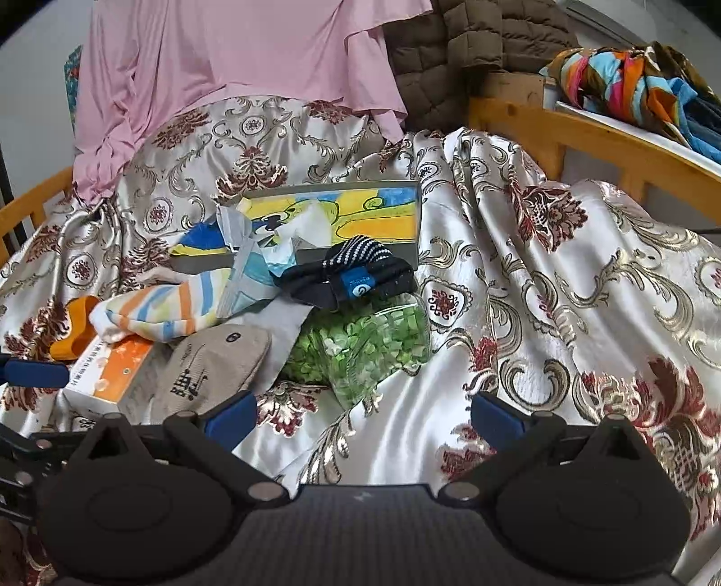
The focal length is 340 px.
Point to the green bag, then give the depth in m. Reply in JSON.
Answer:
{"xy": [365, 347], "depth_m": 0.249}

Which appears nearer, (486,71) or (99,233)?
(99,233)

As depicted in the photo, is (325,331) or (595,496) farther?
(325,331)

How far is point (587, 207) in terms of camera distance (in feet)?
0.97

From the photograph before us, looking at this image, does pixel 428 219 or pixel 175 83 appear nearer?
pixel 428 219

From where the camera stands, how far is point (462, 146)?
55.1cm

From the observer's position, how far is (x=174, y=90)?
2.608ft

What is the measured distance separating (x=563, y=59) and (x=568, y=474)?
0.72 m

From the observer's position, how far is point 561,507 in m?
0.04

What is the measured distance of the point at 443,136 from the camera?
65.5 centimetres

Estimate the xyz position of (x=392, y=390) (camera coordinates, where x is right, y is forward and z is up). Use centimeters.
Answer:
(2.1, 25.0, -5.9)

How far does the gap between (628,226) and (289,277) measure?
13.75 inches

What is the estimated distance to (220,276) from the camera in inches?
12.22

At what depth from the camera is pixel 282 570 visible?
0.04 meters

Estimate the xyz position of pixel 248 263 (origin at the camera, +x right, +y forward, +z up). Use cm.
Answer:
(-9.3, 25.2, 4.0)

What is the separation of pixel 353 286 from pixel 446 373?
0.10 metres

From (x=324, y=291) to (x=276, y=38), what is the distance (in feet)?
3.46

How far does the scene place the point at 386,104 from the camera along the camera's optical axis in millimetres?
712
